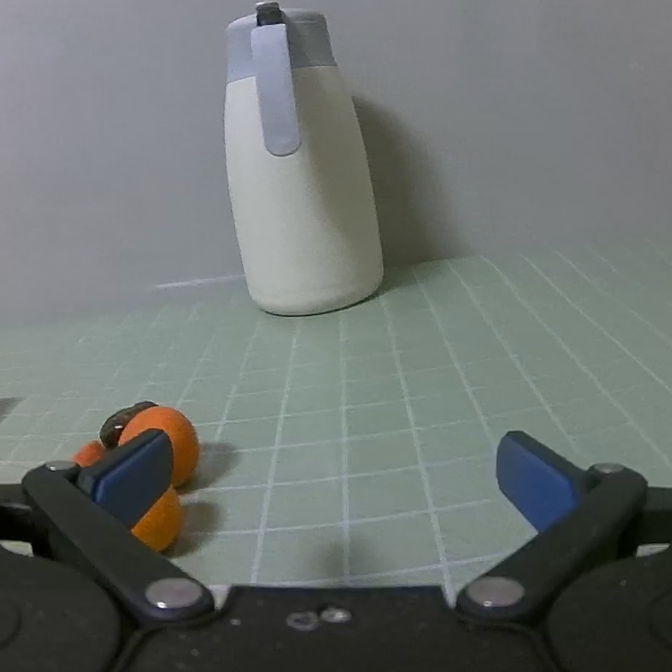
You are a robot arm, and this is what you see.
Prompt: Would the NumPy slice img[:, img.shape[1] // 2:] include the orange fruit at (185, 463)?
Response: no

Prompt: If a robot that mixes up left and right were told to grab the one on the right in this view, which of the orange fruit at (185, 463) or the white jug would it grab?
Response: the orange fruit

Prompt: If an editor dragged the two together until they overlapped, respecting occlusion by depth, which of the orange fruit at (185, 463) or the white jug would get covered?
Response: the white jug

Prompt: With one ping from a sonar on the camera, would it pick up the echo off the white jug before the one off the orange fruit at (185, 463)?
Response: no

